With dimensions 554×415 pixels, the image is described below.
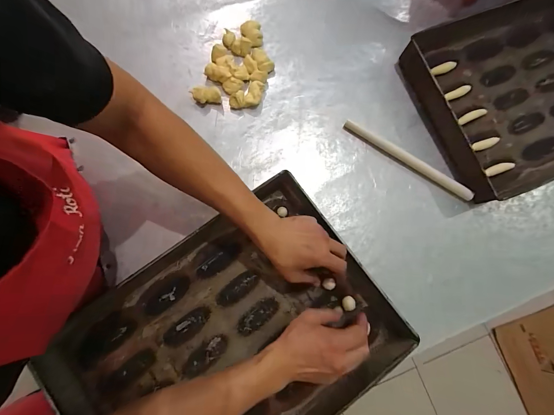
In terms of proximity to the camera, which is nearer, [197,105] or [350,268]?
[350,268]

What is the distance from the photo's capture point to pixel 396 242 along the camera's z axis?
524mm

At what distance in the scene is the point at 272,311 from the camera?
1.601ft

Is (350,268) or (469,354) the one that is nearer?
(350,268)

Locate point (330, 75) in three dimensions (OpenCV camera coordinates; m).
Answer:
(0.116, -0.287, 0.587)

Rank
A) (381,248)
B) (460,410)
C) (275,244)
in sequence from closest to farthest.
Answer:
(275,244) < (381,248) < (460,410)

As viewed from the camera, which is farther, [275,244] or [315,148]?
[315,148]

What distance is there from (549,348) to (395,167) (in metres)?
1.46

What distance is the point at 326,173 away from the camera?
1.789 ft

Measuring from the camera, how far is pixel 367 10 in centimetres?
64.4

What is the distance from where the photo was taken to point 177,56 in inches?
23.21

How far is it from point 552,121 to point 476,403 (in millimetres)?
1273

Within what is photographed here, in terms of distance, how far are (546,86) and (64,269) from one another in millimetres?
957

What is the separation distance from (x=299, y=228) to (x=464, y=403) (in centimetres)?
144.4

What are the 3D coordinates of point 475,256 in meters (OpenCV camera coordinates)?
(0.372, 0.093, 0.508)

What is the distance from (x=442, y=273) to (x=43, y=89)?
62.9 cm

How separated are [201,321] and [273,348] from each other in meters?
0.17

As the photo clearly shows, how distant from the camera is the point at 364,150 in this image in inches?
21.75

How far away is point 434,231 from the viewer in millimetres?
525

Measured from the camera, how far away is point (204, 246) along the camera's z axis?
50.5 cm

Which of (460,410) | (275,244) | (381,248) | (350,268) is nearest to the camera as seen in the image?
(275,244)

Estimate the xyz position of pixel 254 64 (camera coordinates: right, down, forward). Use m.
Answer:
(-0.048, -0.301, 0.570)

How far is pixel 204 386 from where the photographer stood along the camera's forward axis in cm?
35.7
